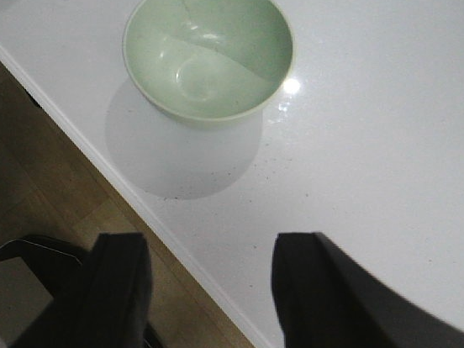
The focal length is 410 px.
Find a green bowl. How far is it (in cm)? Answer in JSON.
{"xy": [208, 49], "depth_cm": 37.1}
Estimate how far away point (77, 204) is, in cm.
112.6
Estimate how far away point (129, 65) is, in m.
0.298
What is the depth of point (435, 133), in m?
0.367
